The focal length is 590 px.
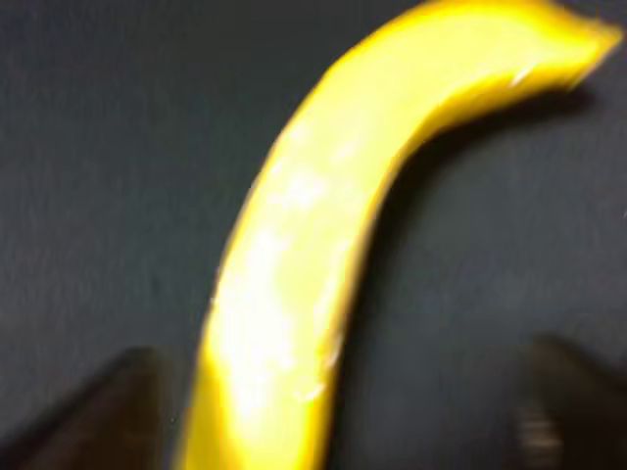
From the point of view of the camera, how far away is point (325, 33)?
0.195 m

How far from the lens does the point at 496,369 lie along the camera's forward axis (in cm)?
18.1

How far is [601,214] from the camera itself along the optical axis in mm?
196

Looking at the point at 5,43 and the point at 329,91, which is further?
the point at 5,43

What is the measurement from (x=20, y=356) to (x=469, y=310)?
0.130 meters

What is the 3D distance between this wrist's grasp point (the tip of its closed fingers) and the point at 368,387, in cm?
5.4

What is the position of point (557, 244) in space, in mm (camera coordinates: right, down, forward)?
(77, 2, 192)

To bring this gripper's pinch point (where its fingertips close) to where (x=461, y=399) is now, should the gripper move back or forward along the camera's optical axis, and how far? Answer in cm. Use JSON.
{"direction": "back", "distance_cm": 2.0}

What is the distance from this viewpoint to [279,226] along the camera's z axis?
153mm

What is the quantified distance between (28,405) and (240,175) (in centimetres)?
8.6

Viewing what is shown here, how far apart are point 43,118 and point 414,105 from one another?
10.8cm

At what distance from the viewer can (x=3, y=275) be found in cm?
16.7

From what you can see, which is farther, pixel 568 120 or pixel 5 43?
pixel 568 120

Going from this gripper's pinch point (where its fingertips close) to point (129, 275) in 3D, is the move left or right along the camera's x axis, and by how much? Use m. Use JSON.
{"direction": "left", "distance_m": 0.058}

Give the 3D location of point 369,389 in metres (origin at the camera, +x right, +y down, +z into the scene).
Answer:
(0.015, 0.044, 0.175)

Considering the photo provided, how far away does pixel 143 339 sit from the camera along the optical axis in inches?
6.64

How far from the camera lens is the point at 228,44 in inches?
7.46

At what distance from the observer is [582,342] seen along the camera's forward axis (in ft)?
0.613

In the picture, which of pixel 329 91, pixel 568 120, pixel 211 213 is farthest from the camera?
pixel 568 120

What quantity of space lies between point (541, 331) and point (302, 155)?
0.308 ft

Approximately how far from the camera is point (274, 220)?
0.503 feet

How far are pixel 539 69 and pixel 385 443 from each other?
117mm

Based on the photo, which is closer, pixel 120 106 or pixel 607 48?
pixel 120 106

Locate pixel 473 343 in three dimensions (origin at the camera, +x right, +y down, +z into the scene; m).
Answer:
(0.047, 0.032, 0.182)

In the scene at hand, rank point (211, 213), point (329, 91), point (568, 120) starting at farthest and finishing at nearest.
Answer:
1. point (568, 120)
2. point (211, 213)
3. point (329, 91)

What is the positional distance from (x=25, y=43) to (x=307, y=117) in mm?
92

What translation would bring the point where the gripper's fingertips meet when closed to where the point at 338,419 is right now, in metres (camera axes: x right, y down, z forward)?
(0.002, 0.022, 0.048)
